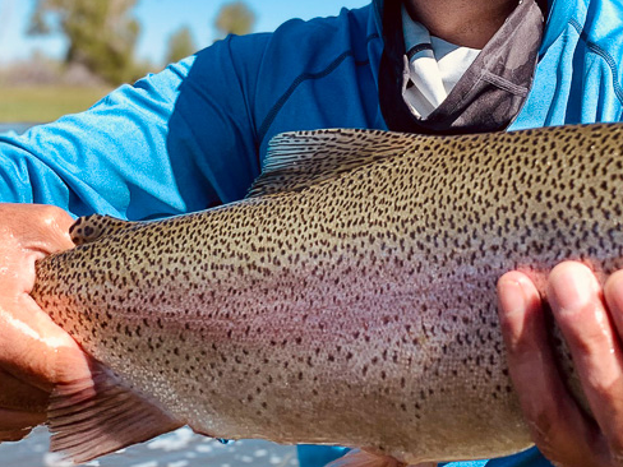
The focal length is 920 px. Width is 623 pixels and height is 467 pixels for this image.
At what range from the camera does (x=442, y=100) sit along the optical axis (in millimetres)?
2933

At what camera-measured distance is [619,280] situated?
5.27 feet

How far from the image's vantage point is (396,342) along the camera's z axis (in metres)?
1.94

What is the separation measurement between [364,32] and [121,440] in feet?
5.34

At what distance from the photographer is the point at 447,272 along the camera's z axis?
188 centimetres

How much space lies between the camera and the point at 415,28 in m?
3.14

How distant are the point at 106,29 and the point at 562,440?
75.5 metres

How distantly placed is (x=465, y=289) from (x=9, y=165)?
159cm

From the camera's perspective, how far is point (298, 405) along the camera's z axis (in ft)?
6.87

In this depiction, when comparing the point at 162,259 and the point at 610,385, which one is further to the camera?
the point at 162,259

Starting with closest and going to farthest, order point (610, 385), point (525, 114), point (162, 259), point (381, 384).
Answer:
point (610, 385)
point (381, 384)
point (162, 259)
point (525, 114)

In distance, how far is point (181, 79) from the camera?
331cm

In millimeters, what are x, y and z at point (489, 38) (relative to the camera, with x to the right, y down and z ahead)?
(615, -675, 3119)

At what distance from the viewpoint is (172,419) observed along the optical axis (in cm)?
236

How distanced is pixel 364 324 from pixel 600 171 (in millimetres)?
589

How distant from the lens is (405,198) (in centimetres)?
202

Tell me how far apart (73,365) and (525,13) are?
1709 millimetres

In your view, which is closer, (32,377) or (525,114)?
(32,377)

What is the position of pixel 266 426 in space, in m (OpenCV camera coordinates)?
(-0.09, 0.43, 2.18)

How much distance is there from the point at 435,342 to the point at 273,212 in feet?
1.83

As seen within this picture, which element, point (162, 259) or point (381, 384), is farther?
point (162, 259)

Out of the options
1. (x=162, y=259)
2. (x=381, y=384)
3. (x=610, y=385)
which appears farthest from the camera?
(x=162, y=259)

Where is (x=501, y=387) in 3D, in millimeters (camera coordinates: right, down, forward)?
(384, 310, 1867)
